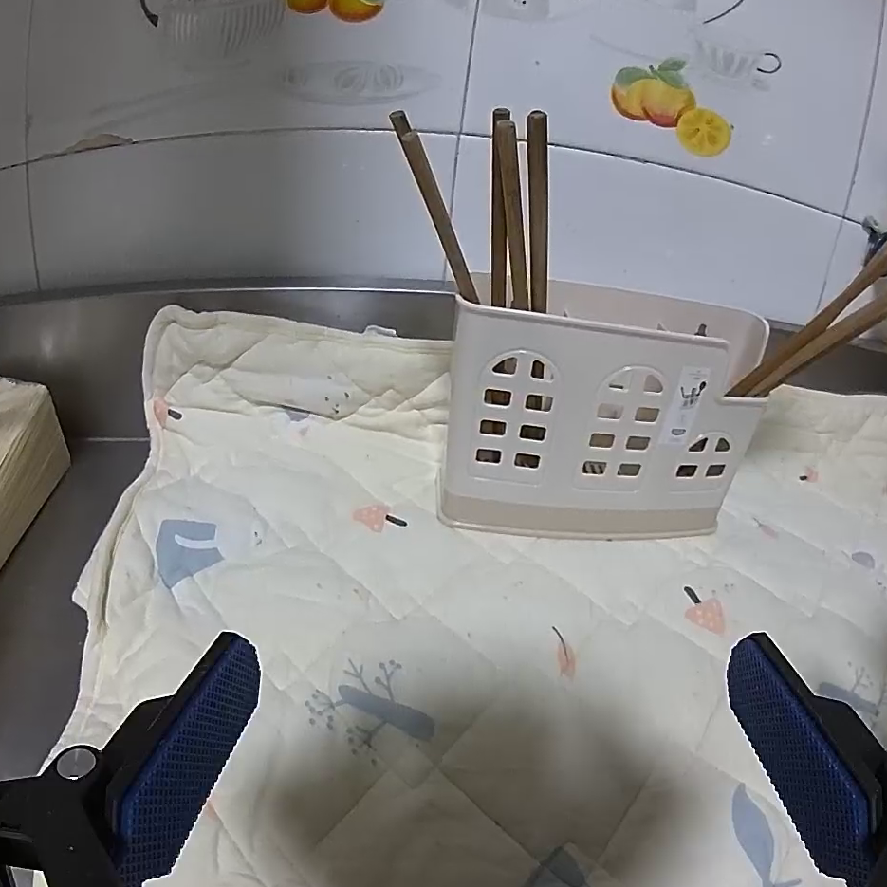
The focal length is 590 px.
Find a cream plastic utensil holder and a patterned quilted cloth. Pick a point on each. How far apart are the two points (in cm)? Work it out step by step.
Cream plastic utensil holder: at (595, 419), depth ≈ 31.6 cm
Patterned quilted cloth: at (495, 787), depth ≈ 22.2 cm
Gap across the image ≈ 17.1 cm
Depth gap = 31.6 − 22.2 = 9.4 cm
Total distance = √(gap across the image² + depth gap²) = √(17.1² + 9.4²) = 19.5 cm
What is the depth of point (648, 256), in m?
0.41
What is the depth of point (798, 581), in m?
0.35
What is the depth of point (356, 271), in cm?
38.8
